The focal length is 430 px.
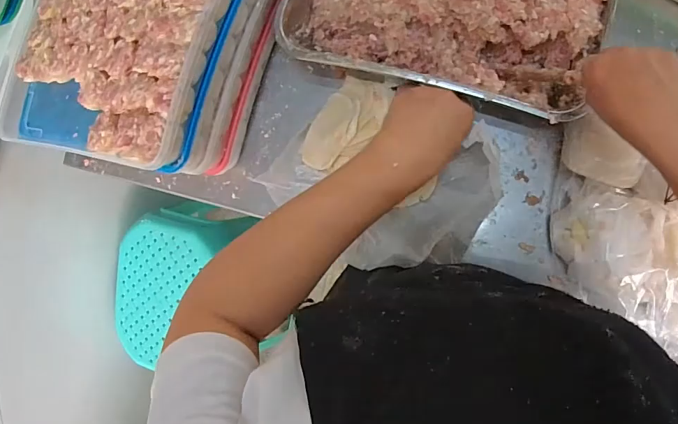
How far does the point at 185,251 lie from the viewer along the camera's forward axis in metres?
0.79

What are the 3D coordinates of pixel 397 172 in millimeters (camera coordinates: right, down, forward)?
(45, -32, 342)

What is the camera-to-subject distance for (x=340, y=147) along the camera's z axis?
1.414 ft

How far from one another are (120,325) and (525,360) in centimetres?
86.7

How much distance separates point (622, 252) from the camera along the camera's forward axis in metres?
0.36

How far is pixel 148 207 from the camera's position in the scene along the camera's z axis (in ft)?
2.78

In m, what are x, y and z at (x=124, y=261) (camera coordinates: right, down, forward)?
(-0.459, 0.081, 0.823)

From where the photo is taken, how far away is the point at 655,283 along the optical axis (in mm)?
349

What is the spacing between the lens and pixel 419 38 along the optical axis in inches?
17.01

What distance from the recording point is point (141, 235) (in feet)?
2.65

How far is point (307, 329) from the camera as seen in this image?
241mm

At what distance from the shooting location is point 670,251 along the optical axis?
14.10 inches

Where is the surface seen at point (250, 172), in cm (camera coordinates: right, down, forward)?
(-10.8, -4.9, 51.0)
